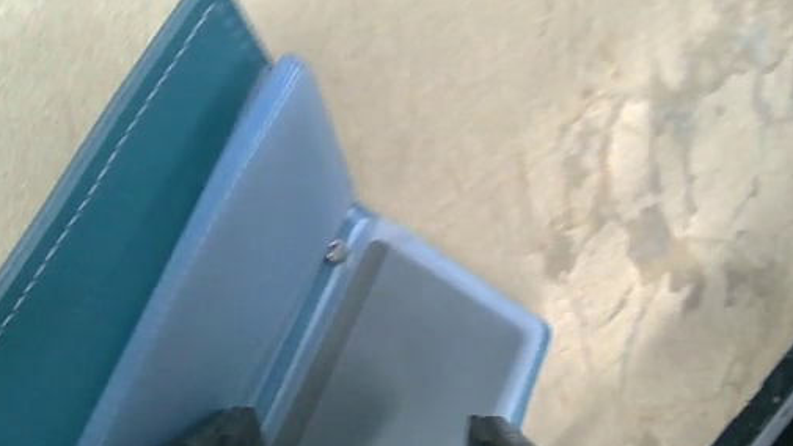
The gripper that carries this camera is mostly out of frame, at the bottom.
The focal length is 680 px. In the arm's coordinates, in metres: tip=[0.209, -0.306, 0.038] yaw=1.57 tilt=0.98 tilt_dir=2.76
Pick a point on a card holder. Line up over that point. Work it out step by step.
Card holder: at (299, 316)
Where the gripper would land: (319, 417)
Error right in the picture ≈ -0.005 m
Error up in the picture ≈ 0.025 m
Picture right, in the arm's axes = (cos(yaw), sin(yaw)) = (cos(1.57), sin(1.57)) = (0.001, 1.000)
Picture up, in the arm's axes = (-sin(yaw), cos(yaw)) = (-1.000, 0.001)
Move = error right × picture right + error up × picture up = -0.005 × (0.001, 1.000) + 0.025 × (-1.000, 0.001) = (-0.025, -0.005) m
Target = tip + move = (0.209, -0.306) + (-0.025, -0.005) = (0.184, -0.311) m
Distance to move = √((-0.025)² + (-0.005)²) = 0.025 m
Lined up before the move (within 0.02 m)? 0.025 ≥ 0.02, so no
